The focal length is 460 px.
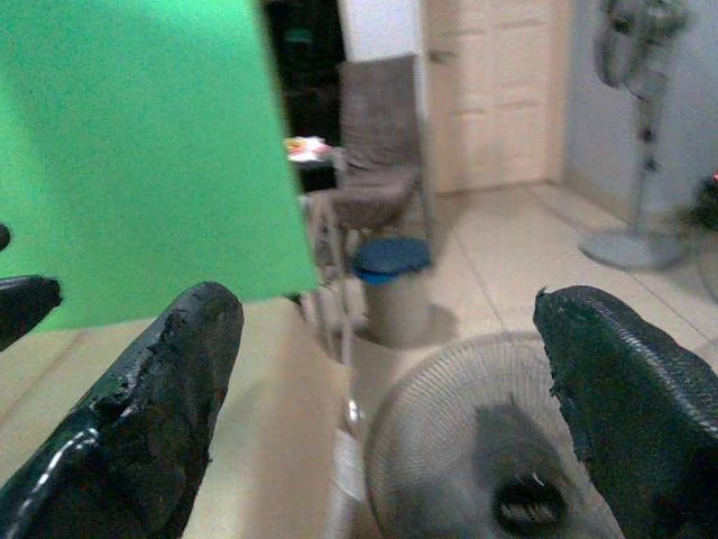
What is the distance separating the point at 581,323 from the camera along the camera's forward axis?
8.0 cm

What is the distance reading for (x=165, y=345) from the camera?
0.229 feet

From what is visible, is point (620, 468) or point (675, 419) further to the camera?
point (620, 468)

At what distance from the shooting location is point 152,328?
2.87 inches

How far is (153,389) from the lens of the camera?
6.5 centimetres

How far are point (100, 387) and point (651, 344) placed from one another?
0.079 meters

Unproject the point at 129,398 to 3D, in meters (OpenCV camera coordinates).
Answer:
(-0.031, 0.018, 0.061)

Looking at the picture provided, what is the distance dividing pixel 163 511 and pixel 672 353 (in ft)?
0.257

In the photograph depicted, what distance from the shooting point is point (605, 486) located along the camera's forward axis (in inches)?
3.20

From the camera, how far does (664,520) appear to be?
0.065 meters

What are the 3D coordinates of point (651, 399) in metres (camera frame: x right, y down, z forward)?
(0.041, 0.019, 0.064)

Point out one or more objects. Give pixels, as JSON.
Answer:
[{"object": "blue-lidded bin", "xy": [393, 286]}, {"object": "standing fan", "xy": [647, 134]}, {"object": "chair", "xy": [381, 122]}]

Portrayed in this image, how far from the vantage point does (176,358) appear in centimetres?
7.1

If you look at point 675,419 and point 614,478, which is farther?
point 614,478

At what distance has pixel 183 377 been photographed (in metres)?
0.071

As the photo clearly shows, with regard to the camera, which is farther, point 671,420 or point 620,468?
point 620,468

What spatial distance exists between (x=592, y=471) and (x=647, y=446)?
23mm
